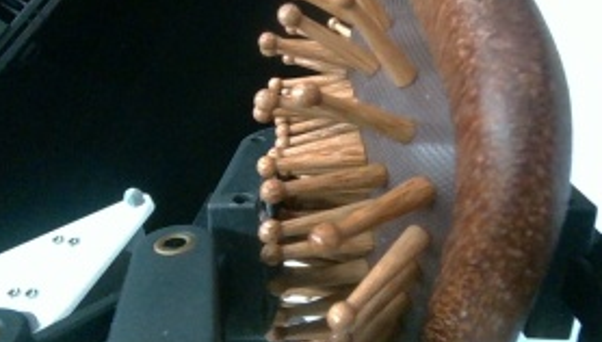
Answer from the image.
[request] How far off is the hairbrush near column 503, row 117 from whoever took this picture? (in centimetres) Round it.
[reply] About 5 centimetres.
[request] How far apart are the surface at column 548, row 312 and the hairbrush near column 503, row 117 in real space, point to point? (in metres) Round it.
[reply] Roughly 0.05 metres in a straight line.
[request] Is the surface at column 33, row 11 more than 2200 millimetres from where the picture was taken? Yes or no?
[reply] No.
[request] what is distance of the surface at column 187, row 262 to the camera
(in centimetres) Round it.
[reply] Roughly 7 centimetres.
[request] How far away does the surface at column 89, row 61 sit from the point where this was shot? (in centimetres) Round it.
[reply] Estimated at 99 centimetres.
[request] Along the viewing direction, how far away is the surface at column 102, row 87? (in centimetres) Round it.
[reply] 102 centimetres, roughly.
